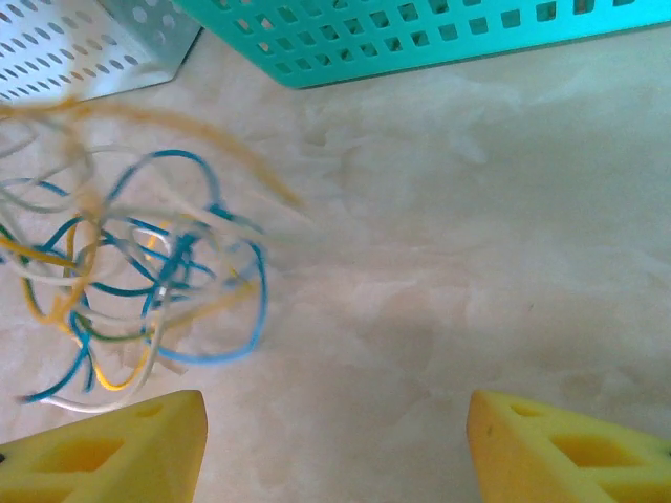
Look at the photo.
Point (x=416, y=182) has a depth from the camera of 0.15m.
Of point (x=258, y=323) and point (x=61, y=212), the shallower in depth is point (x=258, y=323).
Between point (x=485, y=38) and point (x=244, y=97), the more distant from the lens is point (x=244, y=97).
